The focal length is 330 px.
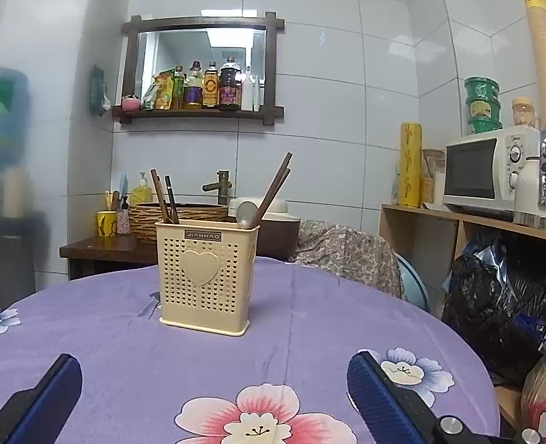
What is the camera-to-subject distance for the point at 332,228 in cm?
108.2

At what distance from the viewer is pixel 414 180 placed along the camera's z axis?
131.3 cm

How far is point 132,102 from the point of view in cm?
131.1

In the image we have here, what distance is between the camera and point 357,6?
144.3 centimetres

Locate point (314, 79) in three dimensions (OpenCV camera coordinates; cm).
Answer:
(21.4, -67.2, 146.4)

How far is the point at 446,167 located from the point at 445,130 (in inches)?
9.80

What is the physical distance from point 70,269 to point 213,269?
35.80 inches

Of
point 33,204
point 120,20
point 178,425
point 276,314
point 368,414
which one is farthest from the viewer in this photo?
point 120,20

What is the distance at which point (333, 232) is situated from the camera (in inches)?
42.16

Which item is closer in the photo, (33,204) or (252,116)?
(33,204)

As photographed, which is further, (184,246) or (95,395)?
(184,246)

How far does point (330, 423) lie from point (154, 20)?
1699 mm

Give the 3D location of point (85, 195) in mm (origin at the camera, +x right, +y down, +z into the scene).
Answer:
(-740, -123, 1173)

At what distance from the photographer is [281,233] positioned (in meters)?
1.021

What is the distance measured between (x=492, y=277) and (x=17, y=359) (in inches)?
37.59

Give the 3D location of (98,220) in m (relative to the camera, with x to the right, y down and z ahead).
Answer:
(-0.724, -0.018, 1.257)

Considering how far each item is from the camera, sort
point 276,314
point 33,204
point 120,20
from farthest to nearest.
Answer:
1. point 120,20
2. point 33,204
3. point 276,314

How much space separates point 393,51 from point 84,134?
150.6 centimetres

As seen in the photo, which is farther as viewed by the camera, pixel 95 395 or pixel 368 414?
pixel 95 395

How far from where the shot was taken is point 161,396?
0.940 feet

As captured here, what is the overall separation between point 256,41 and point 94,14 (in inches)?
29.46

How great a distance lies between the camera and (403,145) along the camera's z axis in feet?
4.392

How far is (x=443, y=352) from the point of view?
426mm
